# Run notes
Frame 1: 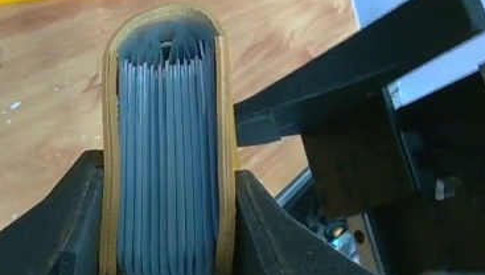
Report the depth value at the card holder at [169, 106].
0.126 m
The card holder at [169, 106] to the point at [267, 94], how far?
0.082 m
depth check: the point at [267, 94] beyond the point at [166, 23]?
Yes
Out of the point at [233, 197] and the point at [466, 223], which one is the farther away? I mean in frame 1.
The point at [466, 223]
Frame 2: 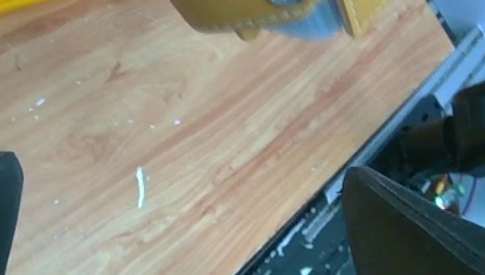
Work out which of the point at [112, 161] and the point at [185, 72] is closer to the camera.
The point at [112, 161]
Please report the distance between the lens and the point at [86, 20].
0.473 m
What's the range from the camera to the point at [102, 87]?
0.468 m
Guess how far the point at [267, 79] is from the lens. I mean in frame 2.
0.591 m
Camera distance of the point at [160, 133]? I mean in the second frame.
0.493 m
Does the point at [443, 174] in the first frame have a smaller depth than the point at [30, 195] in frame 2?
Yes
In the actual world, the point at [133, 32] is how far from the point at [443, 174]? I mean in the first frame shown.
0.137 m
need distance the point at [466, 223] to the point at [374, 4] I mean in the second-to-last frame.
0.773 m
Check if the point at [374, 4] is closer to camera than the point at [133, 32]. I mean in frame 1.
No
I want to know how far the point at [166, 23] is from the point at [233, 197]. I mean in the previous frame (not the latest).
0.044 m
